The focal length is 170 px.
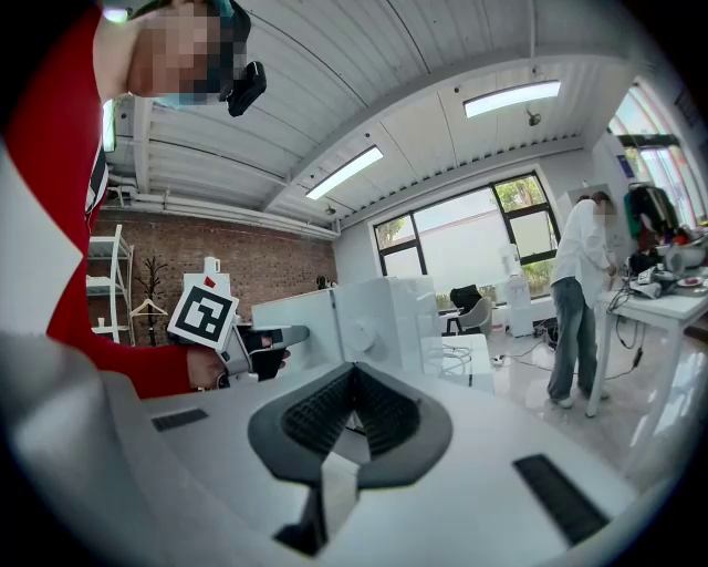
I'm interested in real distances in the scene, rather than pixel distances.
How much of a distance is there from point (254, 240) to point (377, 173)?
237.2 centimetres

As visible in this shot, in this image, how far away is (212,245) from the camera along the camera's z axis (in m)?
2.06

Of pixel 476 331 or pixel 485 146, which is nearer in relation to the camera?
pixel 476 331

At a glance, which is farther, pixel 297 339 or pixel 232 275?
pixel 232 275

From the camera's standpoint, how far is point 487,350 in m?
0.42

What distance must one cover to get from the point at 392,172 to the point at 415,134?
77.6 cm

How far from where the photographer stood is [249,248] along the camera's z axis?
2.54m

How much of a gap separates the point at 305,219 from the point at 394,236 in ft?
6.49

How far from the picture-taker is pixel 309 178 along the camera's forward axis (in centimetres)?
228.5

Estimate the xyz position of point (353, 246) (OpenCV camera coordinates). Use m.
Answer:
(-0.052, -0.822, 3.843)

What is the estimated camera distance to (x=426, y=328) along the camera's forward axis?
0.990ft

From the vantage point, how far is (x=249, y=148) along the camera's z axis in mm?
1482

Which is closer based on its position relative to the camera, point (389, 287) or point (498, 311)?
point (389, 287)

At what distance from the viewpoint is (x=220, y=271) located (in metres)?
2.12

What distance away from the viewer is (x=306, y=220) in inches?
140.45

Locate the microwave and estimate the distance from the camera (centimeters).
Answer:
(387, 315), 20.4 centimeters

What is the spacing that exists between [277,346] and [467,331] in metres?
1.39

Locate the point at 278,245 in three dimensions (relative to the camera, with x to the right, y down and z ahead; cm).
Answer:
(-147.7, -69.5, 299.6)
